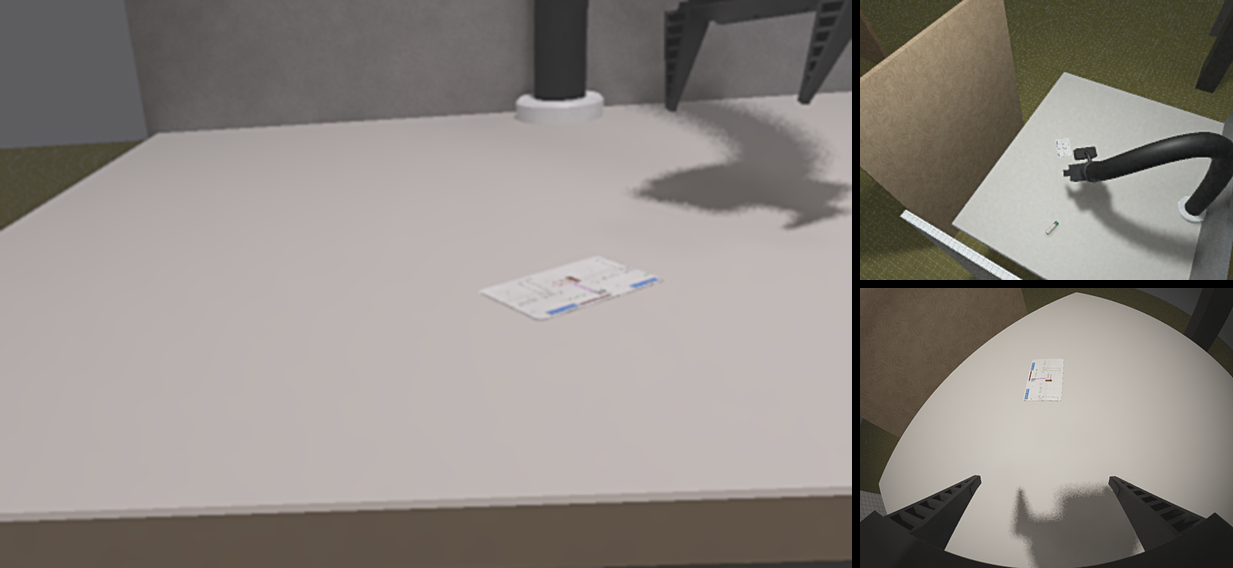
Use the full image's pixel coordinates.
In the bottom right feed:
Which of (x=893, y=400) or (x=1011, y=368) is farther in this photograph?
(x=893, y=400)

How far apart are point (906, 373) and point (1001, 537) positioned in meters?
0.614

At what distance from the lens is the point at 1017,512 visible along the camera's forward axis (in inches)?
6.03

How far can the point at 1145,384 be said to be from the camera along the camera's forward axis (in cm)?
19.5

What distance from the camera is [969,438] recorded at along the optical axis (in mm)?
199

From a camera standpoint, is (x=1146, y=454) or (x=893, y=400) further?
(x=893, y=400)

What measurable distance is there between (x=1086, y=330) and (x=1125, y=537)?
1.183 ft

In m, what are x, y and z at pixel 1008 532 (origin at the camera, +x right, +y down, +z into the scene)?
(-0.045, 0.124, 0.144)

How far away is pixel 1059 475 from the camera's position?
16.5 centimetres

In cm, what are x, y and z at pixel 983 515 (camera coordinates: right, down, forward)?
(-7.9, 10.9, 15.5)

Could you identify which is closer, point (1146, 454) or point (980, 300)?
point (1146, 454)

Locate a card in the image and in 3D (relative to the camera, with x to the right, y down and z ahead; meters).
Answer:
(1044, 380), at (-0.002, -0.070, 0.218)

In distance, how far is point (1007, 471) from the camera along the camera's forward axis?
0.570ft

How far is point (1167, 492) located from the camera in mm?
133

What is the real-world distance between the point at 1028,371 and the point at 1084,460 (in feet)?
0.530

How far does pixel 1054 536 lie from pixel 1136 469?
122mm

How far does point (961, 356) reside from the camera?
525mm

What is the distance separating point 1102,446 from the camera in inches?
6.71
